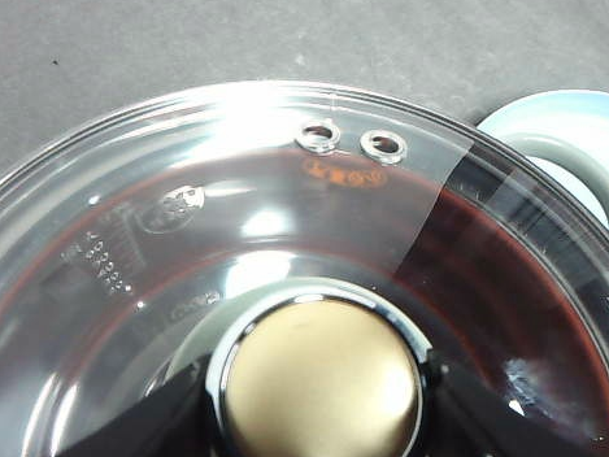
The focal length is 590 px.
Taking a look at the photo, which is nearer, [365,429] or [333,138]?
[365,429]

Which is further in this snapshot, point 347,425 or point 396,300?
point 396,300

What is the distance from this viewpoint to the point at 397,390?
11.2cm

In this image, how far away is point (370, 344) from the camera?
116 millimetres

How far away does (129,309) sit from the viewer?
0.225m

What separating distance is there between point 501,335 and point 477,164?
2.46 inches

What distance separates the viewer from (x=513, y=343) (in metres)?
0.207

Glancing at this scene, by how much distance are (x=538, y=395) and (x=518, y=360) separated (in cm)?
1.3

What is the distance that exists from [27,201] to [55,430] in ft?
0.263

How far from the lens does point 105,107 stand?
1.234 feet

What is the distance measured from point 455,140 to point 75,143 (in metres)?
0.133

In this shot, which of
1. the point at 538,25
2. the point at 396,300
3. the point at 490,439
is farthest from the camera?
the point at 538,25

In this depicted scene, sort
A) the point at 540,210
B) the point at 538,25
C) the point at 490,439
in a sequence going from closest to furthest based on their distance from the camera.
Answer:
the point at 490,439 < the point at 540,210 < the point at 538,25

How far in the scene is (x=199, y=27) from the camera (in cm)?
41.1

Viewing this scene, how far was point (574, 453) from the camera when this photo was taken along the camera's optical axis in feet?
0.277

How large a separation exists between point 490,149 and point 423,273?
5.1cm

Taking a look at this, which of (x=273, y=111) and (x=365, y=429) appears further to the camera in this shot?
(x=273, y=111)

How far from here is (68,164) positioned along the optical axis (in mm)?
201

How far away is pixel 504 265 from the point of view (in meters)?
0.208

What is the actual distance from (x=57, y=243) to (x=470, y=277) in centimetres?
14.6

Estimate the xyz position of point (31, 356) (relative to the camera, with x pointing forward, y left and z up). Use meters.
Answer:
(0.204, 0.093, -0.044)

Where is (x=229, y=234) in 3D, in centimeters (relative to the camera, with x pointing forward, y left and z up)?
(22.9, 2.9, -0.2)

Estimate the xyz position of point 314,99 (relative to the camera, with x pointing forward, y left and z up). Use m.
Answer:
(0.218, -0.004, 0.047)
